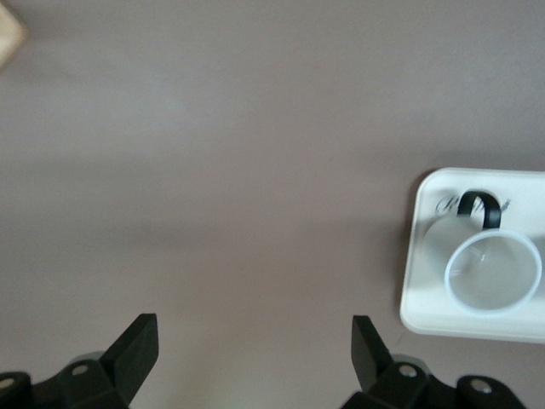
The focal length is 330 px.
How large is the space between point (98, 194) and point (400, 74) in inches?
16.18

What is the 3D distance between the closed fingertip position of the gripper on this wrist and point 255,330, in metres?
0.329

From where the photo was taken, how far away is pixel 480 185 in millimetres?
394

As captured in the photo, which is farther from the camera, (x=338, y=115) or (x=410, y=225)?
(x=410, y=225)

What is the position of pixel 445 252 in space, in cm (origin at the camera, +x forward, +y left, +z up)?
(34.3, -17.8, -4.7)

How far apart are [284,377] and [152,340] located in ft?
1.304

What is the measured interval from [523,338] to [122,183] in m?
0.573

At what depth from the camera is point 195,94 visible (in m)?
0.401

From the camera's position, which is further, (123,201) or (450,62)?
(123,201)

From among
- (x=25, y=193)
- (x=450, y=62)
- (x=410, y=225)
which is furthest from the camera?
(x=25, y=193)

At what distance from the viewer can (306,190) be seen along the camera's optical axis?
41.8 centimetres

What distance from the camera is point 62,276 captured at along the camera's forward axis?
0.478 metres

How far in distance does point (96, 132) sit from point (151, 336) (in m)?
0.363

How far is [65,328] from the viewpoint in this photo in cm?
50.0

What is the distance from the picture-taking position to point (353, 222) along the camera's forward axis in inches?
16.64

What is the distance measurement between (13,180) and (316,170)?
1.351 feet

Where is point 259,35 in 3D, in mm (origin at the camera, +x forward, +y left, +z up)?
(379, 18, 199)

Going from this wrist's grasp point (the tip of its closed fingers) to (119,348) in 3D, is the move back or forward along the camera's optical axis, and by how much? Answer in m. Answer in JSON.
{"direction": "back", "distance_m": 0.045}

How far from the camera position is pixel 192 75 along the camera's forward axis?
39.6 centimetres

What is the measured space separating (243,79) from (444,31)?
23.2cm

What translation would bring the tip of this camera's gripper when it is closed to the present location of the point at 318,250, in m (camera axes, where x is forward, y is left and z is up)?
(0.272, -0.068, 0.006)

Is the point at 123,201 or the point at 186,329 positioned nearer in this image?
the point at 123,201

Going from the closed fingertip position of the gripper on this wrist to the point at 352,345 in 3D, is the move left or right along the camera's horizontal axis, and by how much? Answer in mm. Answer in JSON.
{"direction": "right", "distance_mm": 46}

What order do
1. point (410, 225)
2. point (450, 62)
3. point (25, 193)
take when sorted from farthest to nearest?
1. point (25, 193)
2. point (410, 225)
3. point (450, 62)

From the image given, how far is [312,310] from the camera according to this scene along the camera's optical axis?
0.457 m

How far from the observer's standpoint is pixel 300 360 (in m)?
0.478

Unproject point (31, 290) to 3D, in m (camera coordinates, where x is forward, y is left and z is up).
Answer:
(0.489, 0.365, -0.124)
